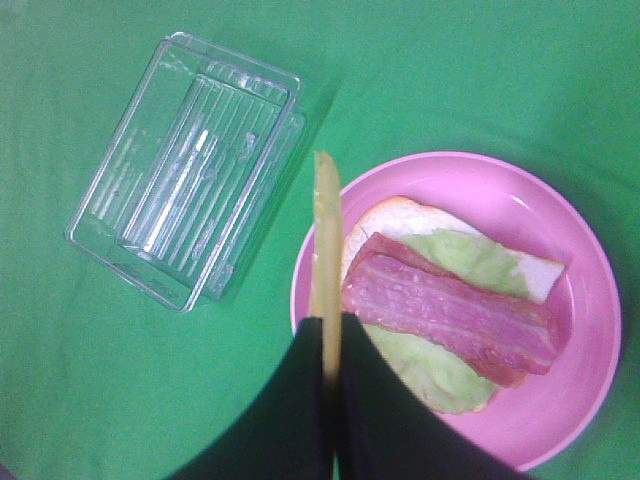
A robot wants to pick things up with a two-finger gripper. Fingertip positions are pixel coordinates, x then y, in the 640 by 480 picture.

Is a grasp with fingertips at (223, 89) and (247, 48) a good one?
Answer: Yes

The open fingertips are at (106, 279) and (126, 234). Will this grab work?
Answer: Yes

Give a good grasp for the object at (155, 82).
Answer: [[128, 141], [154, 152]]

